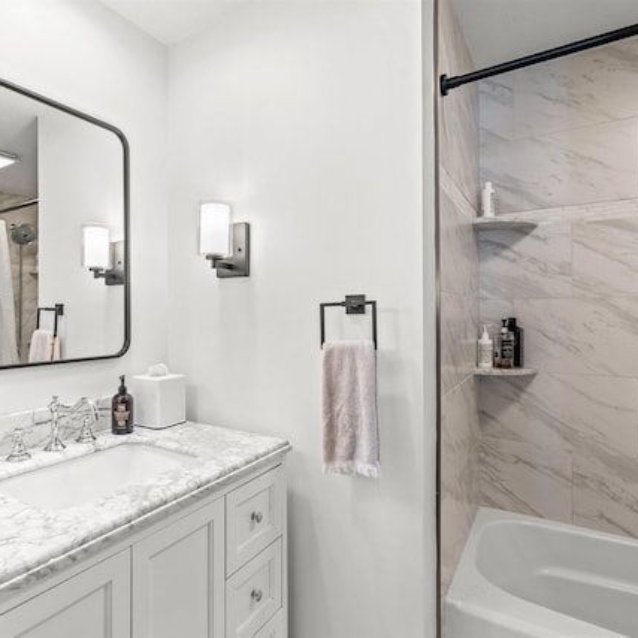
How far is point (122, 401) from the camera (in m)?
1.613
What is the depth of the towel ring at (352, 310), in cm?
144.8
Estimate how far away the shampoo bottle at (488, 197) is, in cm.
211.1
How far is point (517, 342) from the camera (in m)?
2.137
